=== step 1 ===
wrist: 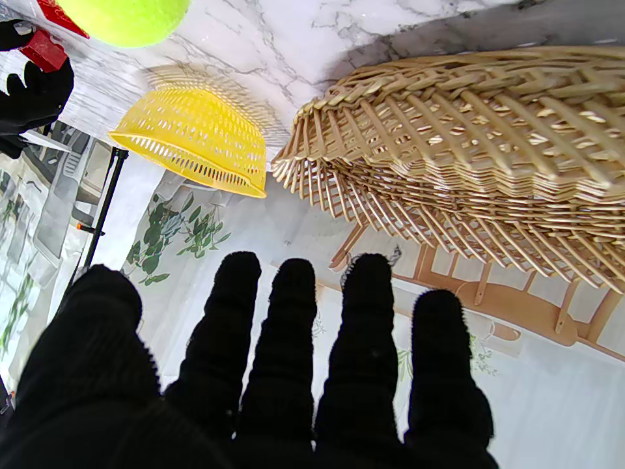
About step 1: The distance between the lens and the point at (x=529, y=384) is 588 millimetres.
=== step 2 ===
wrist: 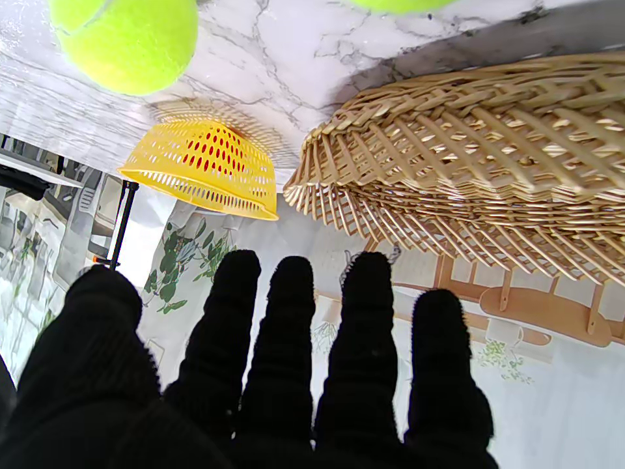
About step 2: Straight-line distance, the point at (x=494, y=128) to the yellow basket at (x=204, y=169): 239 millimetres.
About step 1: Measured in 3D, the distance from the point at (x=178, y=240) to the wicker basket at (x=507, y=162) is 964 millimetres.
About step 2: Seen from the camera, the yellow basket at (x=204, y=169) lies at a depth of 323 millimetres.
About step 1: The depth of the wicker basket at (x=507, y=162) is 148 millimetres.
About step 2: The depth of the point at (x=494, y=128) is 162 millimetres.
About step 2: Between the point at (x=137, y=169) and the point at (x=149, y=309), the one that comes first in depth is the point at (x=137, y=169).
